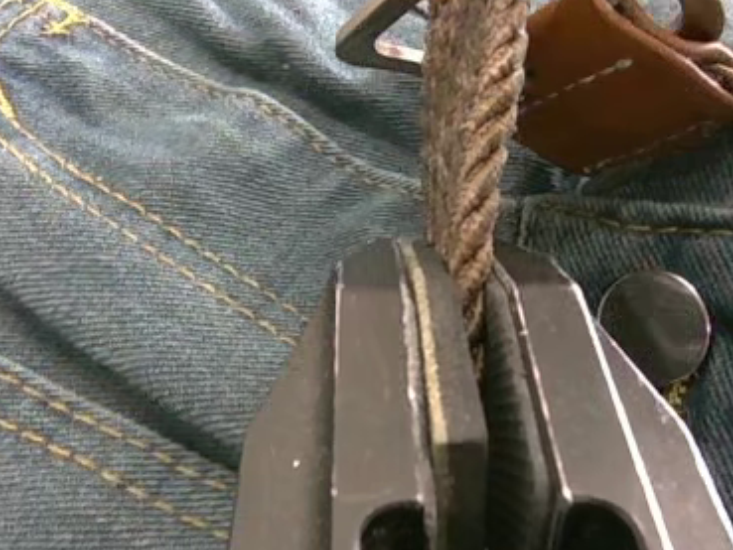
1. Pick the farther one: pixel (598, 199) or pixel (50, 94). Answer in a sentence.
Given pixel (598, 199) and pixel (50, 94), the farther one from the lens is pixel (50, 94).
2. Pick the farther one: pixel (183, 360) or pixel (155, 84). Answer in a sentence.
Given pixel (183, 360) and pixel (155, 84), the farther one from the lens is pixel (155, 84).
3. Pick the farther one: pixel (720, 72) or pixel (537, 346). Answer in a sentence.
Given pixel (720, 72) and pixel (537, 346), the farther one from the lens is pixel (720, 72).
